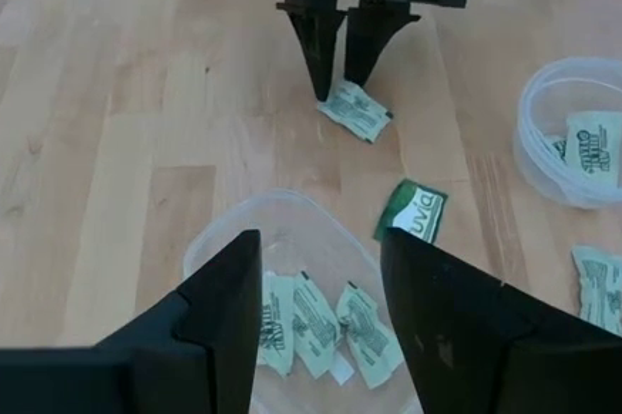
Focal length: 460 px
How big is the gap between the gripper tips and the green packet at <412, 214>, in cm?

22.6

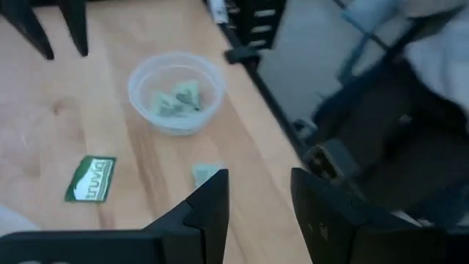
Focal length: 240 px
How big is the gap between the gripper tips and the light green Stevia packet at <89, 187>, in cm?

21.7

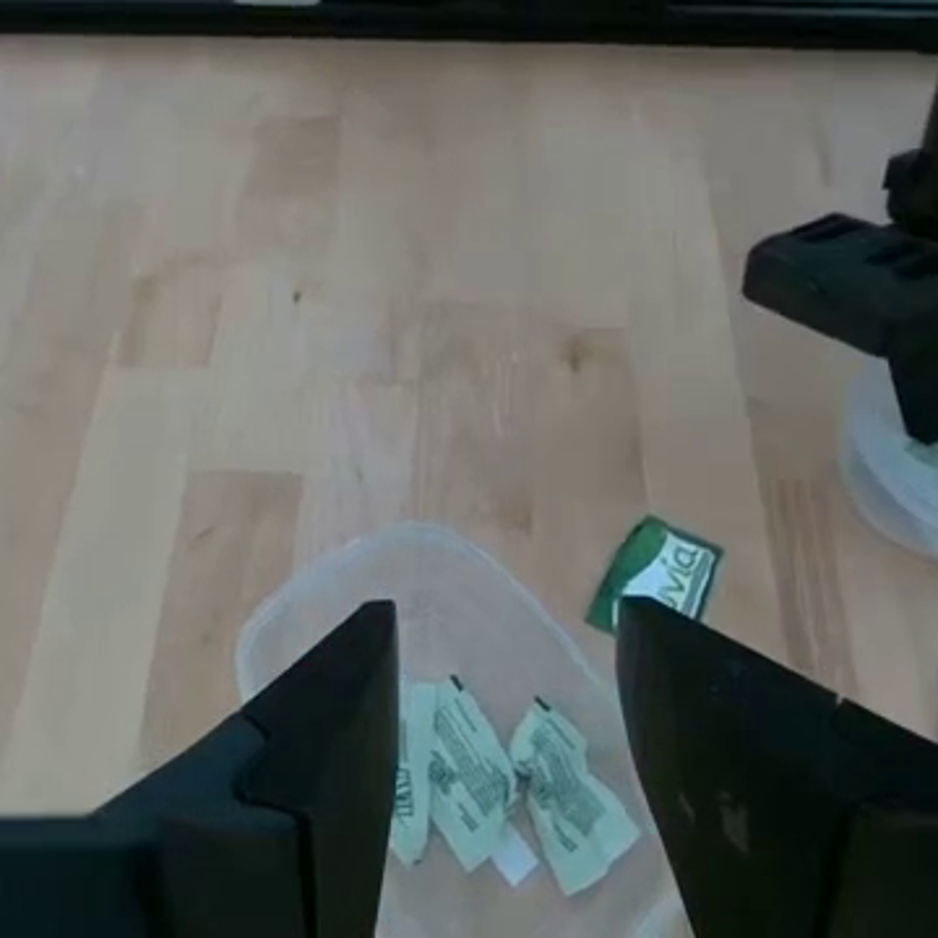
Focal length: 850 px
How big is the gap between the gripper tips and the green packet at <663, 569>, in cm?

22.7

